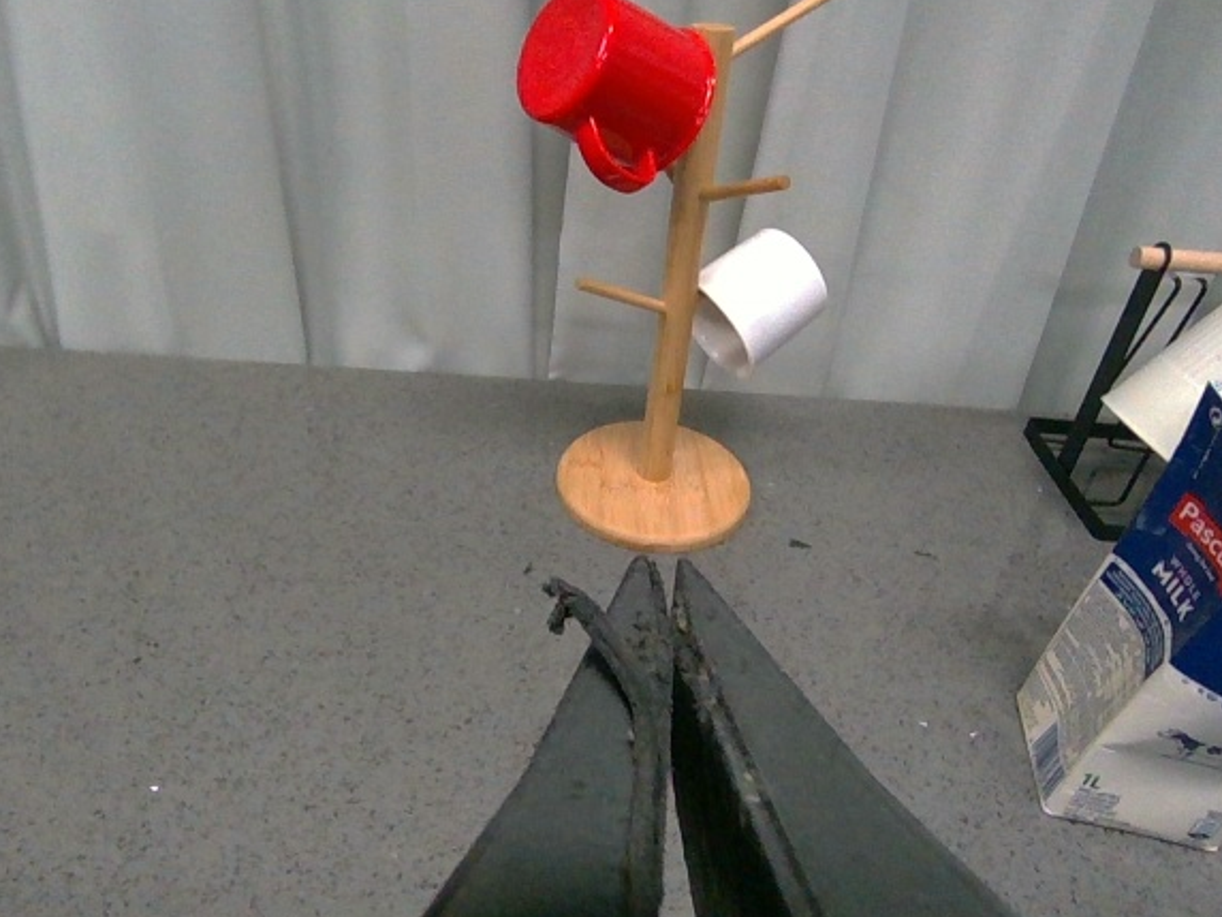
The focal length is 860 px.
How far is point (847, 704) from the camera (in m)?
0.438
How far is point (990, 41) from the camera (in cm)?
54.6
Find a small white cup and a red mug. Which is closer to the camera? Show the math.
Small white cup: at (765, 289), depth ≈ 49.2 cm
Red mug: at (607, 73), depth ≈ 37.0 cm
Comparison: 37.0 < 49.2
Answer: red mug
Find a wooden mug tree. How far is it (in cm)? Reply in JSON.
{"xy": [650, 486], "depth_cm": 56.2}
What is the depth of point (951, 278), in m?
0.638
